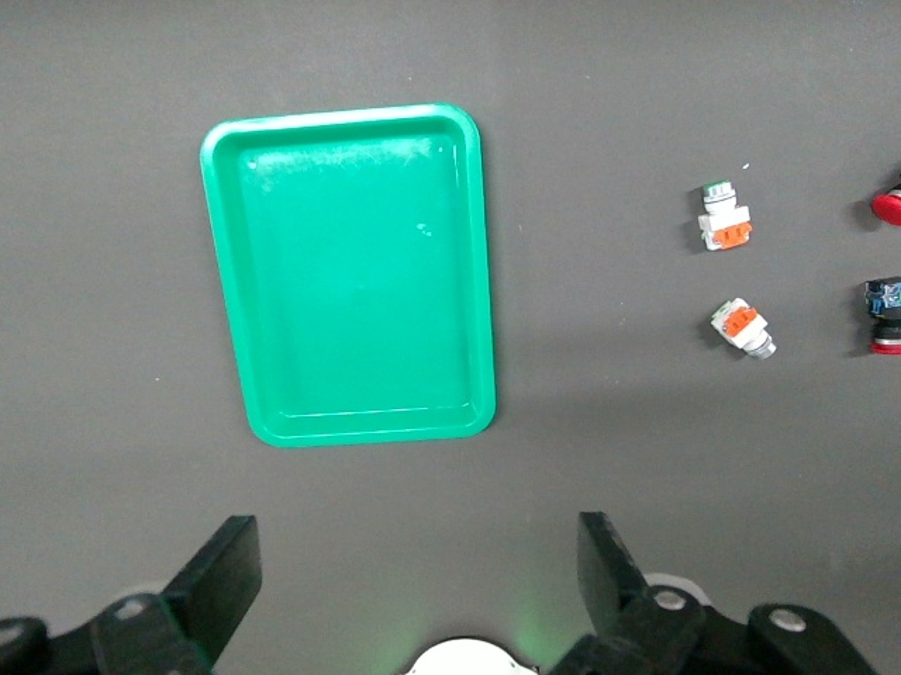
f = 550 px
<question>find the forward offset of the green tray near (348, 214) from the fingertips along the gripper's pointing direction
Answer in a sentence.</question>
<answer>Moving straight along its axis, the tool tip reaches the level of the green tray near (348, 214) after 15.7 inches.</answer>
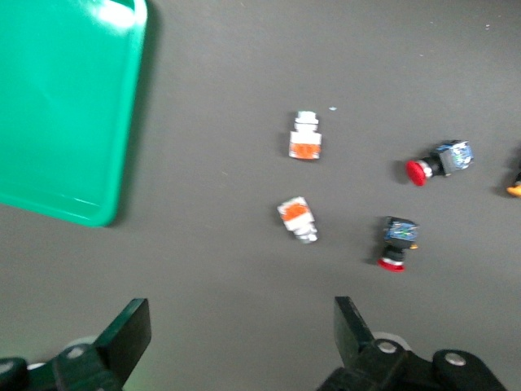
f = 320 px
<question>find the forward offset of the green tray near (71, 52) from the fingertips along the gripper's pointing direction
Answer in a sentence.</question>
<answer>Moving straight along its axis, the tool tip reaches the level of the green tray near (71, 52) after 11.0 inches.</answer>
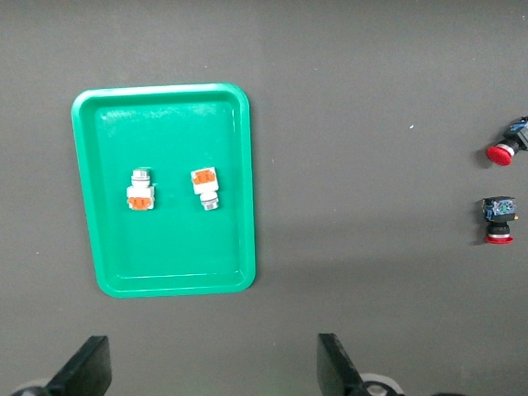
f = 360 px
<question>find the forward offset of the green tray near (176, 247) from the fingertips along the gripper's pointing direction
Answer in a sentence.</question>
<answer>Moving straight along its axis, the tool tip reaches the level of the green tray near (176, 247) after 17.3 inches.</answer>
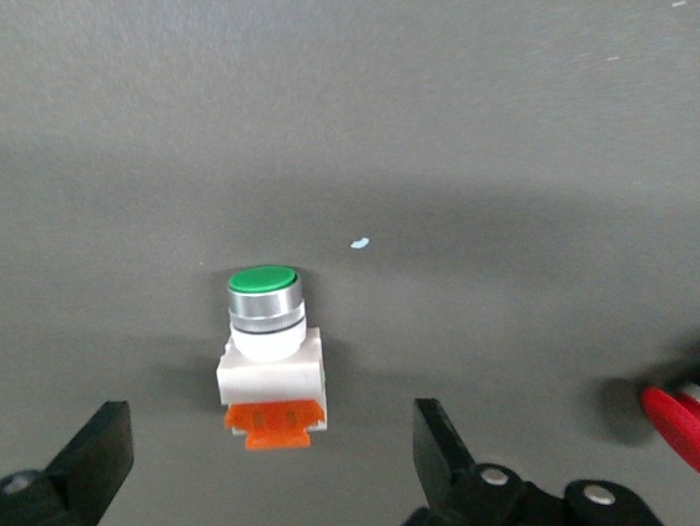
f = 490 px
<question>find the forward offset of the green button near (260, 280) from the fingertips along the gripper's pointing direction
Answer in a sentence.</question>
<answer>Moving straight along its axis, the tool tip reaches the level of the green button near (260, 280) after 0.7 inches.</answer>
